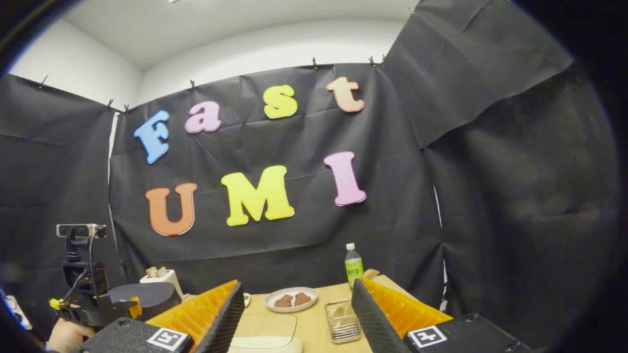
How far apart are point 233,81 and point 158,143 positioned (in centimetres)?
66.0

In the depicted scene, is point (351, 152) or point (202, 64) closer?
point (351, 152)

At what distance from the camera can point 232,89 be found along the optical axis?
48.67 inches

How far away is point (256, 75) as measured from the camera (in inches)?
50.88

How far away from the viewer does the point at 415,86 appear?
104.4 centimetres

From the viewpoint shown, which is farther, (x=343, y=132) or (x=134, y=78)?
(x=134, y=78)

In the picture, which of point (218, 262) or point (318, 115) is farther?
point (318, 115)

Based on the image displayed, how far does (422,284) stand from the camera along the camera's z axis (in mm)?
932

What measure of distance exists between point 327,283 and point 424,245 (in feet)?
1.818

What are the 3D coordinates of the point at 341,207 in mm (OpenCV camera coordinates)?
(142, 177, 1084)

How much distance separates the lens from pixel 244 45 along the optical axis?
5.565ft

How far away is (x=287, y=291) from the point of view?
30.30 inches

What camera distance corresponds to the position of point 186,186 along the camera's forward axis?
1.032m

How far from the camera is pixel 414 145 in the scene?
1.140 meters

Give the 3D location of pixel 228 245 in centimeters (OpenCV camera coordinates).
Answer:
(-43.8, 40.0, 100.7)

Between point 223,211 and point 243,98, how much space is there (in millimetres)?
777

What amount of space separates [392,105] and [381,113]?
0.108 metres

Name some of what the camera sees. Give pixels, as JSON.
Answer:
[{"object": "wire chopstick holder", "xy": [341, 322]}]
